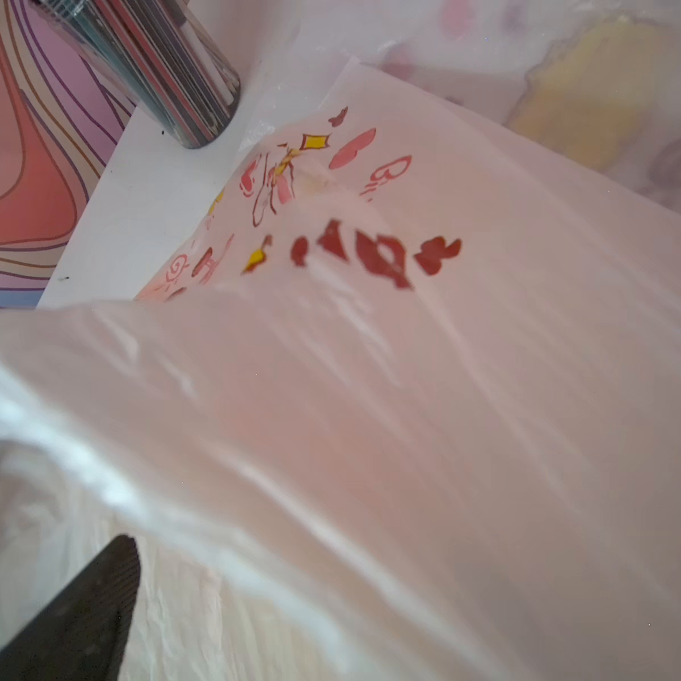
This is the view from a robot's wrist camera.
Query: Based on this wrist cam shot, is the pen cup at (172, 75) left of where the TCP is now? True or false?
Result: True
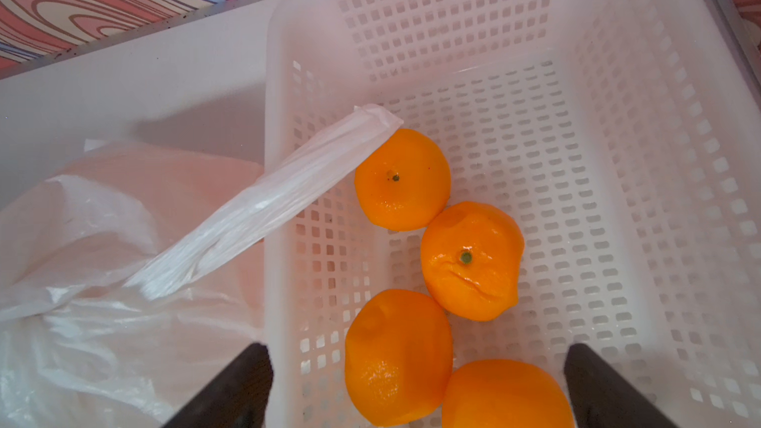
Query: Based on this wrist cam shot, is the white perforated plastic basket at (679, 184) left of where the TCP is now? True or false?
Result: False
